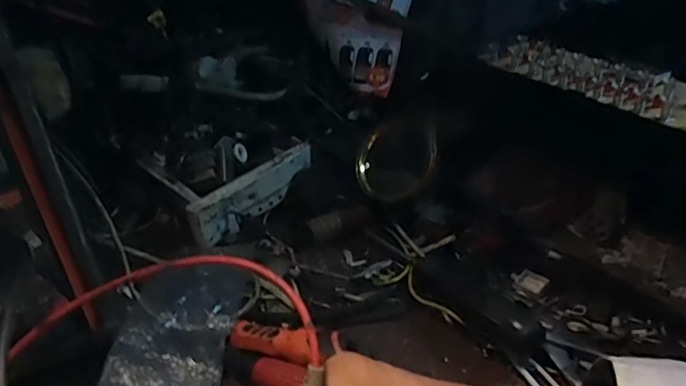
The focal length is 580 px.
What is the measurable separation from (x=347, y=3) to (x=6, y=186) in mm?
361

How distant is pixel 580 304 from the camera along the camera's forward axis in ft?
1.303

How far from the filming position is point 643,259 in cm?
39.7

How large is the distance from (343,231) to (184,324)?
14.8 centimetres

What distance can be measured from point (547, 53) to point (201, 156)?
0.323 m

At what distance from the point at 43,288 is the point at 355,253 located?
0.222m

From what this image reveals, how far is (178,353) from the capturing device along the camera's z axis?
13.84 inches

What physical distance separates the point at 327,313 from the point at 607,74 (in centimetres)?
29.1

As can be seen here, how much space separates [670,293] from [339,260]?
9.28 inches

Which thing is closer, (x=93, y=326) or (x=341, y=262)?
(x=93, y=326)

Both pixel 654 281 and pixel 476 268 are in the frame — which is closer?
pixel 654 281

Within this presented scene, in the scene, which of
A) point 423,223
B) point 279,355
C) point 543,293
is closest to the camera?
point 279,355

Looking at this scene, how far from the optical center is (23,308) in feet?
1.182

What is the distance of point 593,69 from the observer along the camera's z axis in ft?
1.523

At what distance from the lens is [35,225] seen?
0.375 m

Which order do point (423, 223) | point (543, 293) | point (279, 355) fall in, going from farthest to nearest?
point (423, 223)
point (543, 293)
point (279, 355)

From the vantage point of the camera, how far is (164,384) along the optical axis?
1.079 ft

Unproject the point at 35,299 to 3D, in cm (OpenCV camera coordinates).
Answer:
(-19.2, 6.7, 36.4)

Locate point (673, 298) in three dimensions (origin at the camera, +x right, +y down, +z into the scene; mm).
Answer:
(216, 69, 369)

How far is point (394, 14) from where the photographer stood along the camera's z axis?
0.580 meters

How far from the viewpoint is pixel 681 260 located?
392mm

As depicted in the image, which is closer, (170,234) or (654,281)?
(654,281)

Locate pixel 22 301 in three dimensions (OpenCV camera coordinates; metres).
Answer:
(-0.198, 0.067, 0.362)
